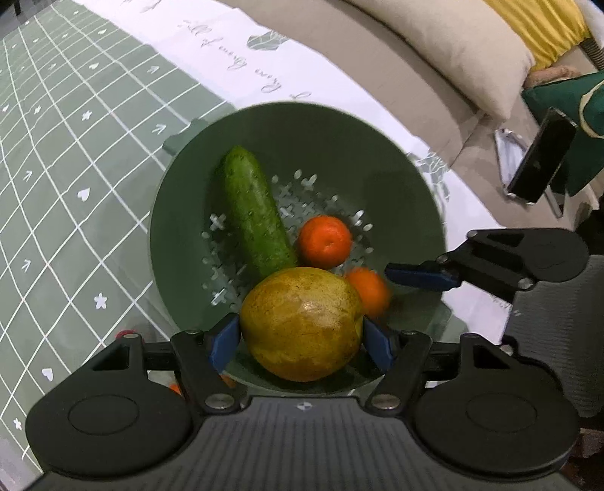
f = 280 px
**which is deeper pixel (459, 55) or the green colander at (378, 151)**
pixel (459, 55)

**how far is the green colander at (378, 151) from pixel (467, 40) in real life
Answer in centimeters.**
34.2

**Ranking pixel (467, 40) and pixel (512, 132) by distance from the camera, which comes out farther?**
pixel (512, 132)

